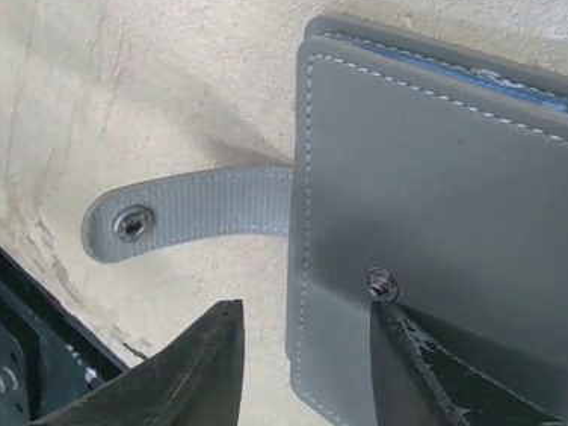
measured depth of the point at [512, 59] = 0.12m.
nearest to cam (the point at [30, 103]|the point at [440, 101]) = The point at [440, 101].
measured depth of the point at [162, 376] = 0.10m.
estimated depth of the point at [348, 384] = 0.17m.
camera depth of the point at [175, 236] = 0.17m.
real distance the point at [175, 236] to the point at [512, 59] = 0.09m.
